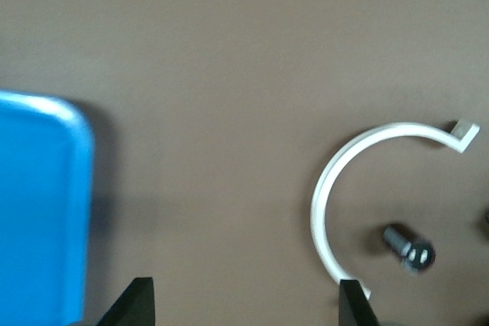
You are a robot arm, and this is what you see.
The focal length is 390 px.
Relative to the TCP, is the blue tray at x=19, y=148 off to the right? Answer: nope
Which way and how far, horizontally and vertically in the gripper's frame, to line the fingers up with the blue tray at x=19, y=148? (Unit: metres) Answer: left: 0.205, up: 0.058
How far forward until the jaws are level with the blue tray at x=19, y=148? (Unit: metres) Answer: 0.171
